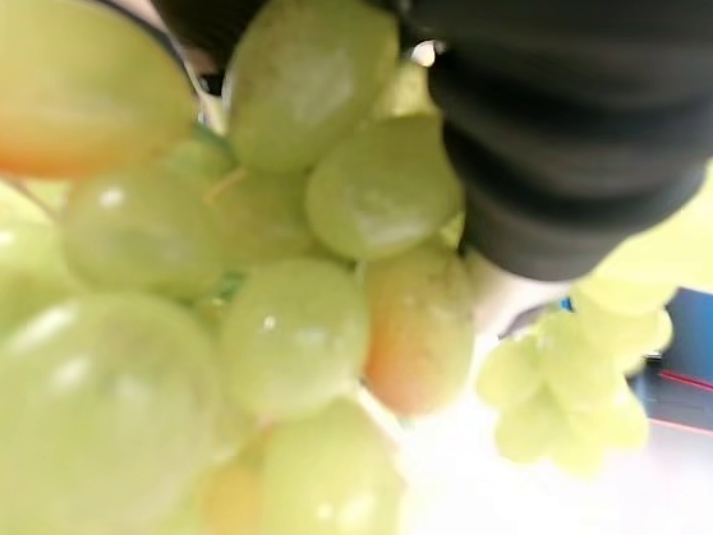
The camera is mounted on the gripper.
The image puts the spot at (36, 393) at a depth of 0.055 meters.
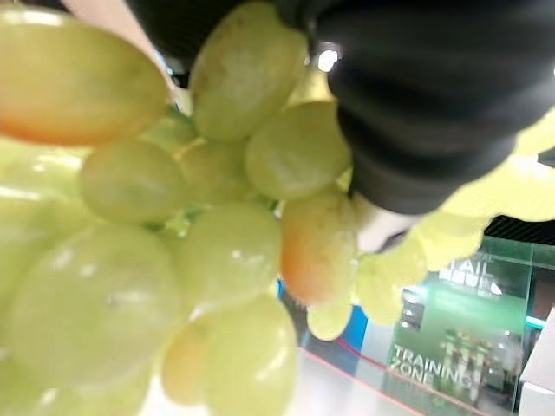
The image puts the spot at (273, 55) at a depth of 0.067 meters.
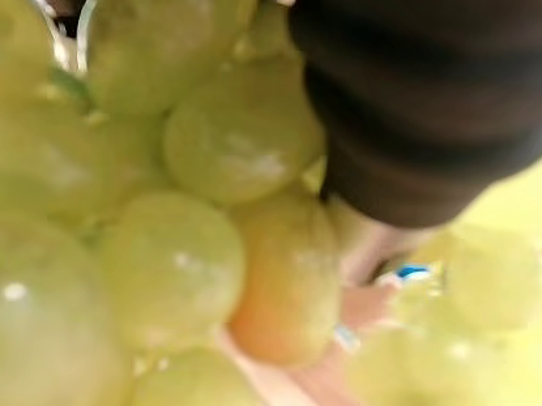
The image puts the spot at (77, 291) at a depth of 0.059 meters.
